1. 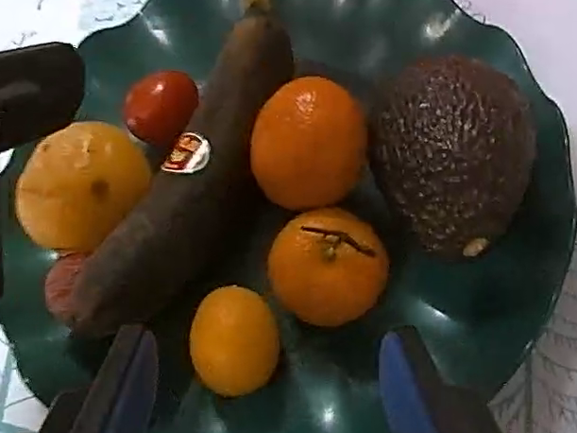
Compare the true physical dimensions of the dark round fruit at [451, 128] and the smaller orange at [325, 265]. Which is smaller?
smaller orange
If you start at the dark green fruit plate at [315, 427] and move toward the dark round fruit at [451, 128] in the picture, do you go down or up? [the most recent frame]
up
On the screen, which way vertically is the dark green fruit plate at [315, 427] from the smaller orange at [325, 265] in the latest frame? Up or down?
down
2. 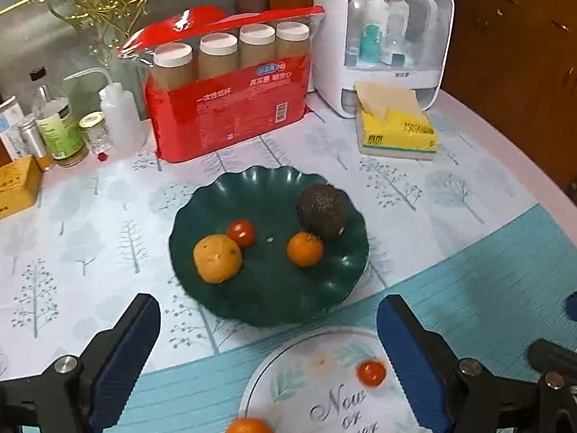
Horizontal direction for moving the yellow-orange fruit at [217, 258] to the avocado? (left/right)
right
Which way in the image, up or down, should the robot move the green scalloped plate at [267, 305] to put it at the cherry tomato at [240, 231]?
up
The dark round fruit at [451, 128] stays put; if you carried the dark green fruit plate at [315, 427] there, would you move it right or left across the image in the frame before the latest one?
right
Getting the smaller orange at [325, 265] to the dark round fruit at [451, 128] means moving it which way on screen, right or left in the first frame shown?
right
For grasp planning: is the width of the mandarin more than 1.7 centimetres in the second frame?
yes
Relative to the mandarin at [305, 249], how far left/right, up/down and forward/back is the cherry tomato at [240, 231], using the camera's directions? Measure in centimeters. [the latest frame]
7.4 left, 1.8 up, 2.5 forward
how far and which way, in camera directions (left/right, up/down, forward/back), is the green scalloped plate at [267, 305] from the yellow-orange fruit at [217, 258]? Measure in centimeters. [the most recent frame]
5.3 right, 5.2 down, 0.4 forward
